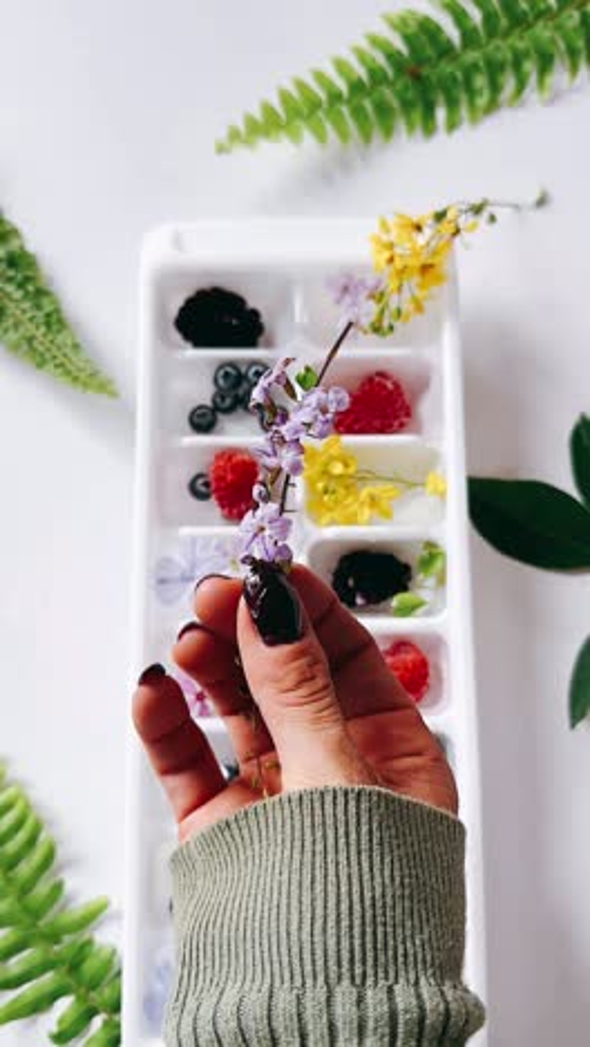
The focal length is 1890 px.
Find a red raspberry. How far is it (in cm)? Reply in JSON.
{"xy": [376, 406], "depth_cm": 56.8}
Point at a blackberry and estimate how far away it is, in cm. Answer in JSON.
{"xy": [217, 321], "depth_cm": 56.8}
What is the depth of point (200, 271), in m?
0.567
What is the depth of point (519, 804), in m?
0.572
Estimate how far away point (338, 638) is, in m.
0.461
